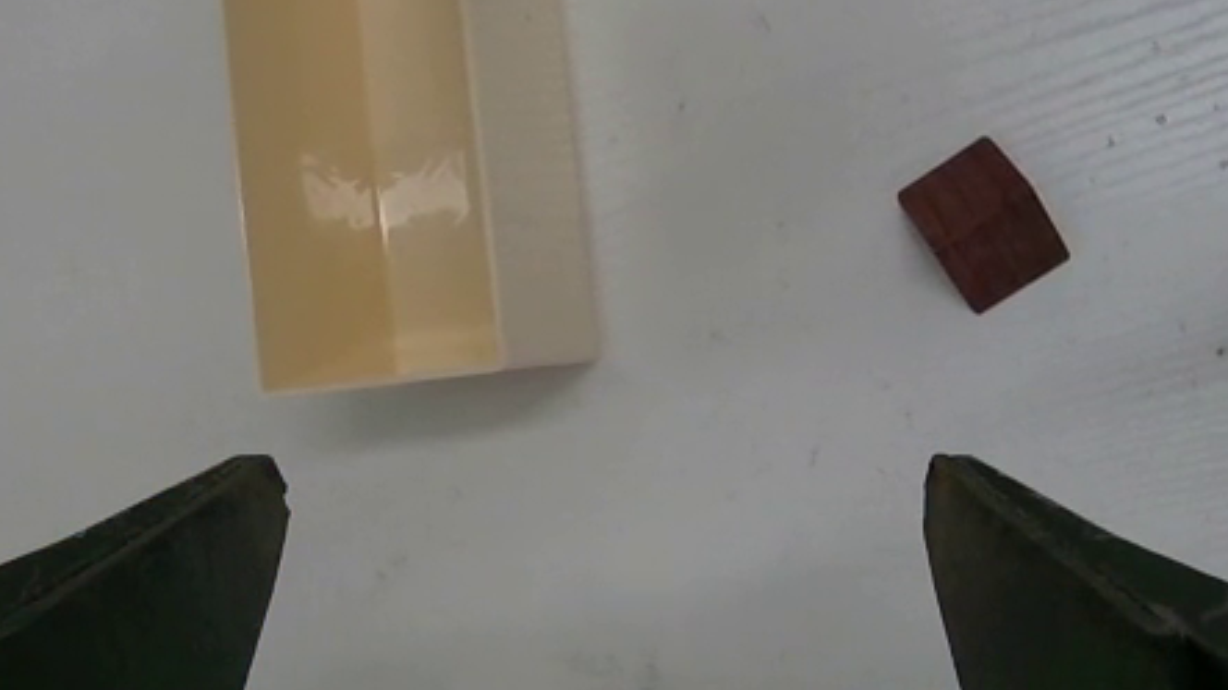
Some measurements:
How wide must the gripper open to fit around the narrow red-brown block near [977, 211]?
about 3.0 centimetres

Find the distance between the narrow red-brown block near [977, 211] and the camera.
about 28.2 centimetres

